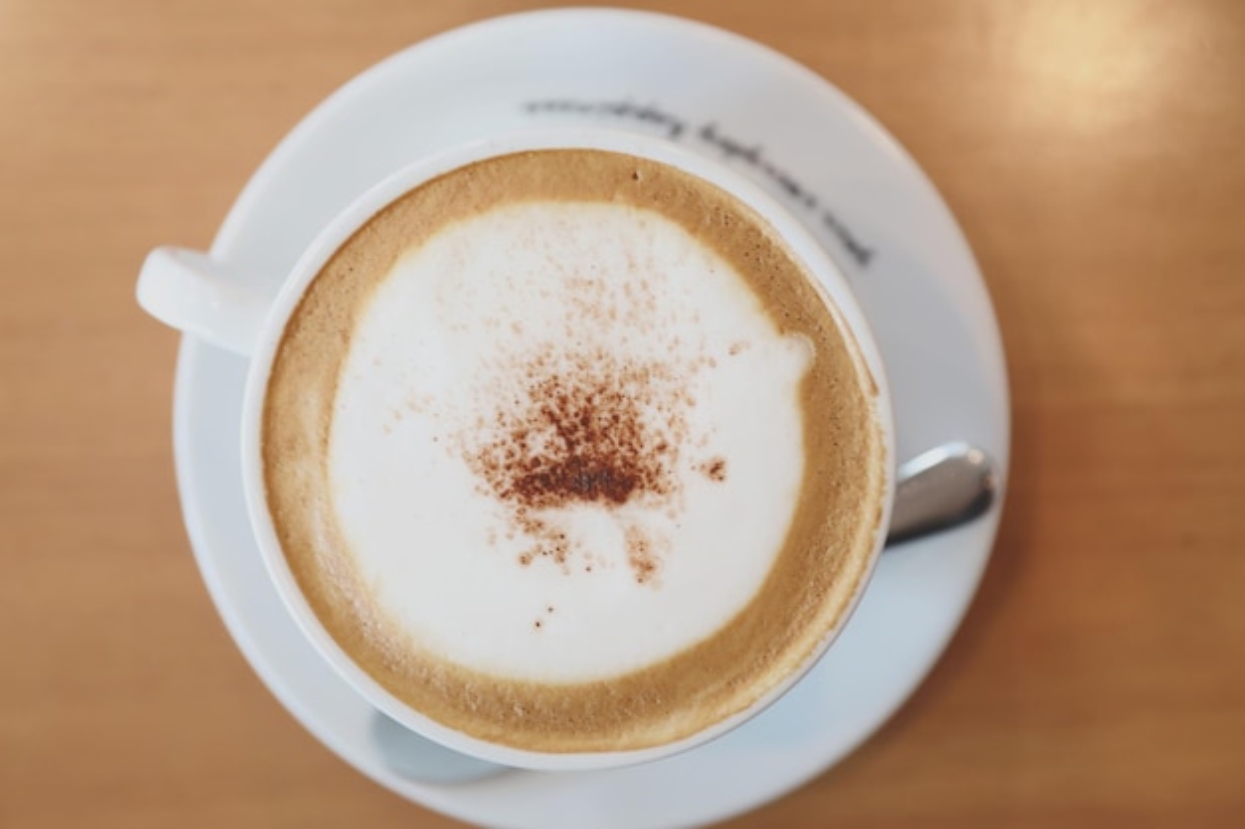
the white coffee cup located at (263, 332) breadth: 9.4cm
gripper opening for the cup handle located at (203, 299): 1.2cm
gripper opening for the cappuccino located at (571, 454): 9.3cm
